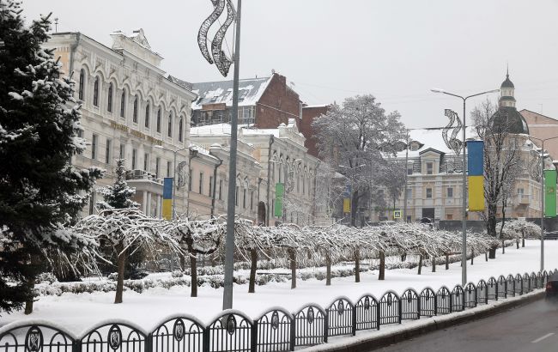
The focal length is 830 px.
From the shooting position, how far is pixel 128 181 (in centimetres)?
5581

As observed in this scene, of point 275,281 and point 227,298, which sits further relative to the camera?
point 275,281

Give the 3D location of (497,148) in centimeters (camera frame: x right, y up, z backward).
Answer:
(1771, 219, -6756)

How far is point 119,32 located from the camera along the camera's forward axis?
2213 inches

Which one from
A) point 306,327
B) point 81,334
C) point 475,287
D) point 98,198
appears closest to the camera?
point 81,334

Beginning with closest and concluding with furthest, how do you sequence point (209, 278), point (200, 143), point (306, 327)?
point (306, 327) → point (209, 278) → point (200, 143)

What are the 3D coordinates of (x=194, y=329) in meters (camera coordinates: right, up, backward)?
(-1.42, -2.57, -13.97)

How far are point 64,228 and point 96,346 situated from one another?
19.0 feet

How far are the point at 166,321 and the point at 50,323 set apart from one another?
2.05m

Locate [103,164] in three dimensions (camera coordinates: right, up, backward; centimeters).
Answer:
(-1135, 75, -5388)

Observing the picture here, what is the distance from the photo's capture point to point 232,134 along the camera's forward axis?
747 inches

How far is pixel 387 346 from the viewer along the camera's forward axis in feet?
64.4

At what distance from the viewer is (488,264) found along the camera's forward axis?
6100 centimetres

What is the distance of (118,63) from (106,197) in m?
17.2

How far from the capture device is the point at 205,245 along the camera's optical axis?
33750mm

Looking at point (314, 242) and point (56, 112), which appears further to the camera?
point (314, 242)

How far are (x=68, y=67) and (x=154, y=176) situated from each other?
11787 mm

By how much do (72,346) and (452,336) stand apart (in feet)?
41.8

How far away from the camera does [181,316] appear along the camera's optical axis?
13406mm

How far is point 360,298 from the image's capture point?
63.2ft

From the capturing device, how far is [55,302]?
26.3m

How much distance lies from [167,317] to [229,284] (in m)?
4.94

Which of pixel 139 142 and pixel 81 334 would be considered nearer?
pixel 81 334
